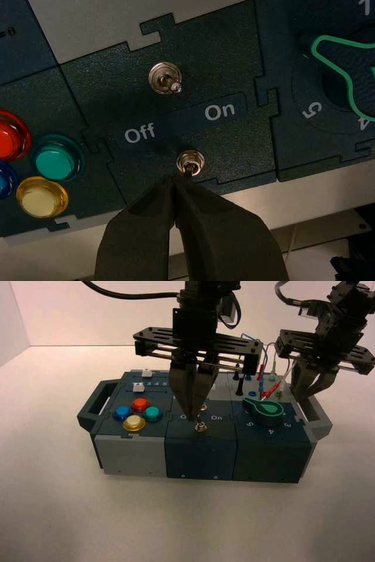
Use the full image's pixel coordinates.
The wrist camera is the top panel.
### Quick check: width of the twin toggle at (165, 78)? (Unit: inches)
About 0.7 in.

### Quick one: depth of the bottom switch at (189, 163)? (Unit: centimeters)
About 15.5 cm.

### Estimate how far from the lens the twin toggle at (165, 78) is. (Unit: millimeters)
About 133 mm.

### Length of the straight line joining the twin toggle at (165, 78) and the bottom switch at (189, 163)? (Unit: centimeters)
About 5.3 cm.

